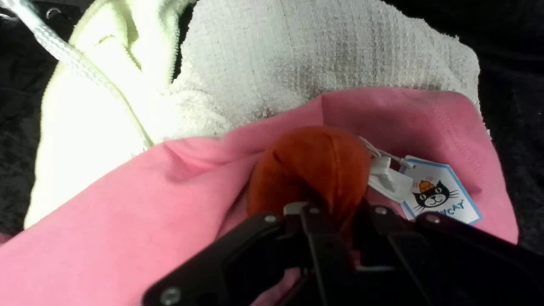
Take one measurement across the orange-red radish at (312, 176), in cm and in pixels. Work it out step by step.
True size ≈ 5.7 cm
Edge pixels: (256, 164), (366, 189)
Apparent size = √((366 − 256)² + (189 − 164)²) = 113 px
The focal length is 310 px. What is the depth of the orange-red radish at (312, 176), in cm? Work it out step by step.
Distance = focal length × true size ÷ apparent size = 310 × 5.7 ÷ 113 = 15.6 cm
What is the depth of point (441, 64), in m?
0.19
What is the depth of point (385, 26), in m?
0.19
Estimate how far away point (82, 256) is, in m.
0.18
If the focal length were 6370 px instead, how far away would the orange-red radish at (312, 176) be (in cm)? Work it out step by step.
Distance = focal length × true size ÷ apparent size = 6370 × 5.7 ÷ 113 = 321.3 cm
